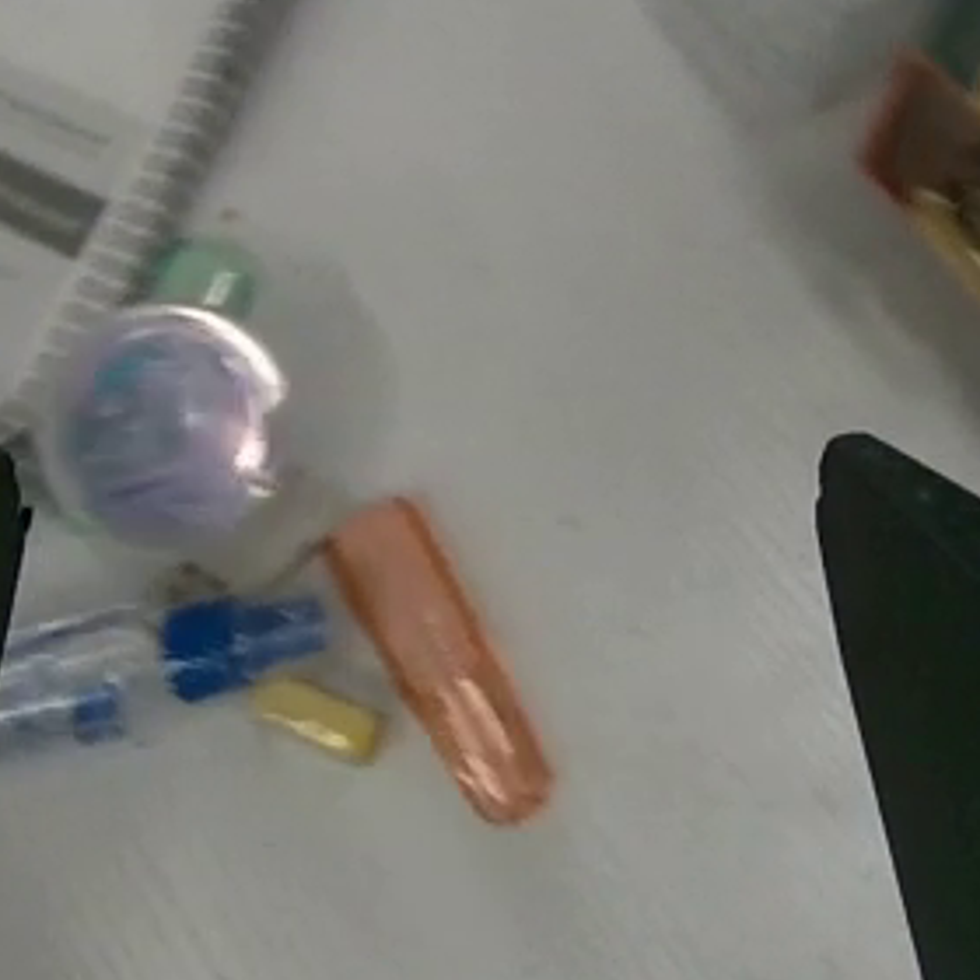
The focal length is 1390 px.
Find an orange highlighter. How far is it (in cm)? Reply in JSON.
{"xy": [393, 568], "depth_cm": 35.2}
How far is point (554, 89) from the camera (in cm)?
39.6
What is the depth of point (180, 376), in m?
0.33
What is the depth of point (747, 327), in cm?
37.1
